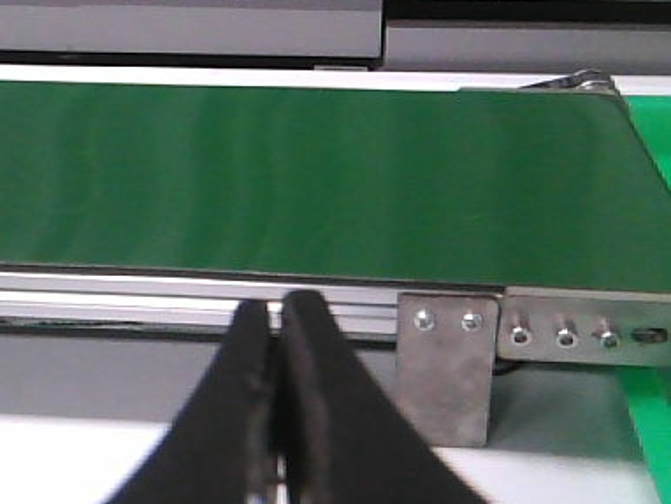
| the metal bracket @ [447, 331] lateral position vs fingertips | 5.6 centimeters right |
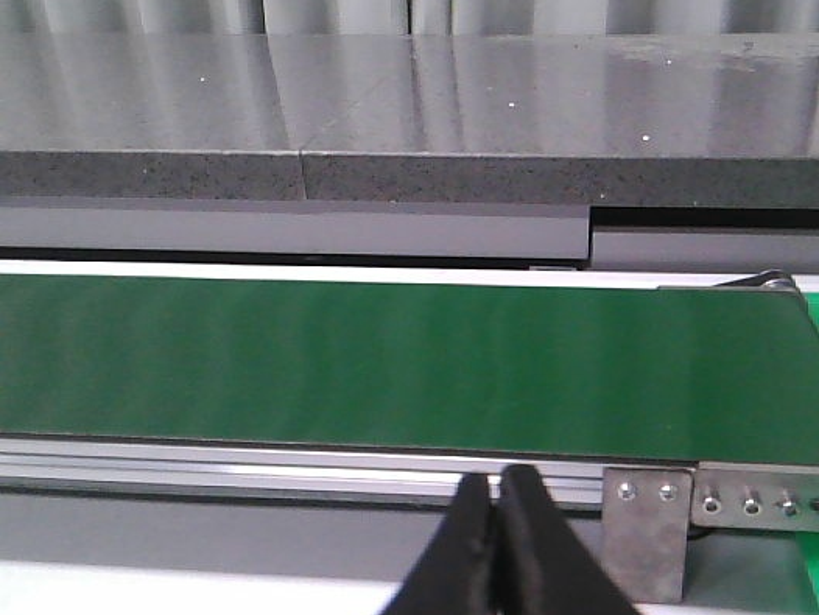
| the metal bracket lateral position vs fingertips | 5.5 centimeters right |
